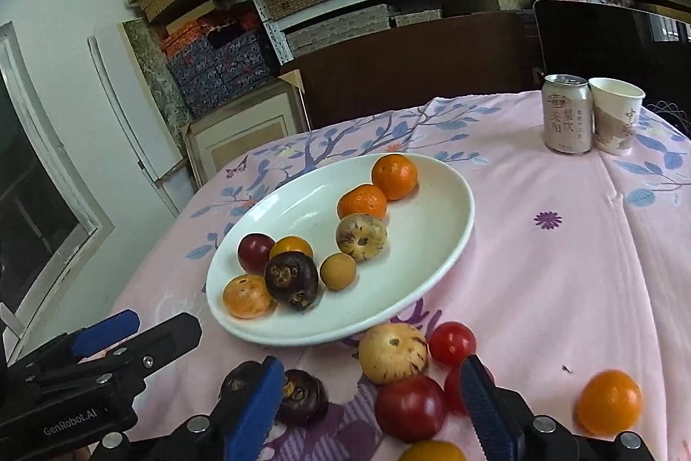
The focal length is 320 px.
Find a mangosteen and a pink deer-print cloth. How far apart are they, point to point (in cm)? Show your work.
Mangosteen: at (292, 279), depth: about 23.7 cm
Pink deer-print cloth: at (638, 263), depth: about 18.8 cm
Offset in the image plane: about 27.0 cm
Depth offset = 23.7 - 18.8 = 4.9 cm
Total distance = sqrt(offset in the image plane^2 + depth offset^2) = sqrt(27.0^2 + 4.9^2) = 27.4 cm
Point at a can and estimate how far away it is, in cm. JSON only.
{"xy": [566, 96], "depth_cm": 26.4}
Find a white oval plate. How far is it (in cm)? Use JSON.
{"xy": [430, 225], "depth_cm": 27.9}
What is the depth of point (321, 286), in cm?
26.8
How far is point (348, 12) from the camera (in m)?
0.87
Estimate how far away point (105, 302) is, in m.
0.94
